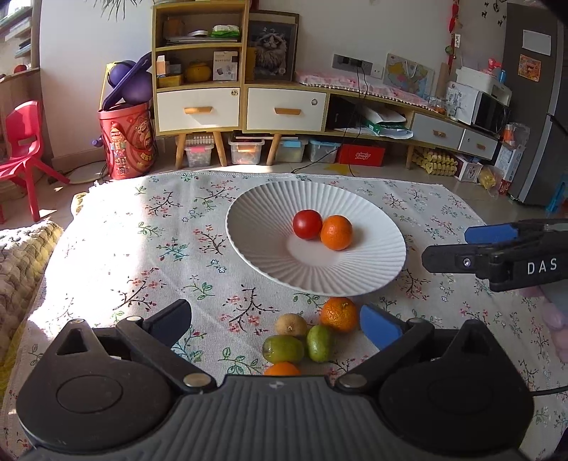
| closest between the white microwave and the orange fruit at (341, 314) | orange fruit |
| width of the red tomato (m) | 0.035 |
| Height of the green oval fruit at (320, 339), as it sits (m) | 0.022 |
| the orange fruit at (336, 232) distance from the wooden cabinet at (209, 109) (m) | 0.974 |
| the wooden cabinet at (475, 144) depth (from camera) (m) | 1.366 |
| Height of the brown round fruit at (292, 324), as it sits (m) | 0.018 |
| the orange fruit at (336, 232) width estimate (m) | 0.038 |
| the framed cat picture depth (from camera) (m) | 1.020 |
